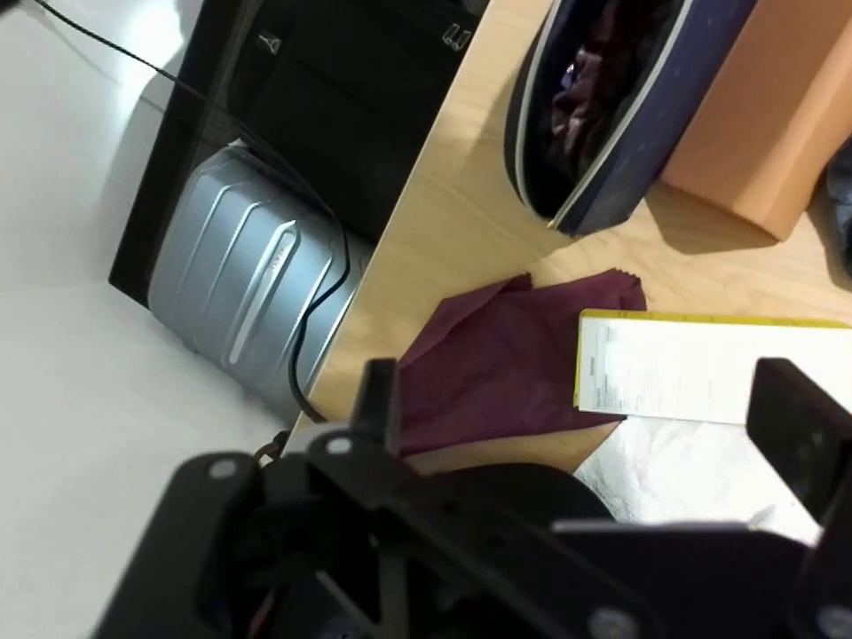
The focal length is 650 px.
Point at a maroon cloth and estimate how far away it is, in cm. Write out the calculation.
Location: (485, 365)
Edges: (508, 280), (531, 434)
Apparent span = sqrt((531 - 508)**2 + (434 - 280)**2) = 156 px
Actual span ~ 9.3 cm
Distance = focal length * actual span / apparent span = 650 * 9.3 / 156 = 38.8 cm
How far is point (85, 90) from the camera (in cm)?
106.7
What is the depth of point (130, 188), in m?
1.268
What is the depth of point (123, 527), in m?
0.783
